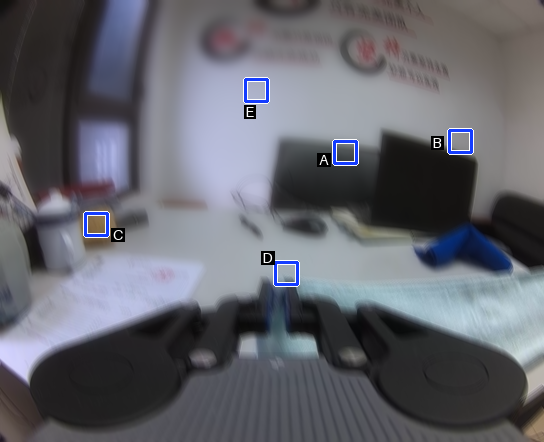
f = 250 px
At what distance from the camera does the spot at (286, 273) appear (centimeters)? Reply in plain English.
I'd estimate 39.5 cm.
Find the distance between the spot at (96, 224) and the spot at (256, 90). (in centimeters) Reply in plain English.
Close to 159.1 cm.
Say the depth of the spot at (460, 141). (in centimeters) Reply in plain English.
That's 177.7 cm.
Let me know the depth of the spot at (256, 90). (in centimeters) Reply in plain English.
It's about 167.1 cm away.
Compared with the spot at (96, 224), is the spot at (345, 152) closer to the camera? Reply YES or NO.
NO.
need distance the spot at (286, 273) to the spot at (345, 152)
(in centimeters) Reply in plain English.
About 83.8 cm, straight-line.
